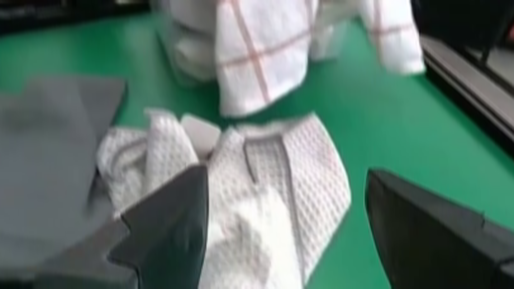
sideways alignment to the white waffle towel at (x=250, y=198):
0.5 inches left
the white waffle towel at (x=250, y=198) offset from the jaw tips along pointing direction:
6.7 inches
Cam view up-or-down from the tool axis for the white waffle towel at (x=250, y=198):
down
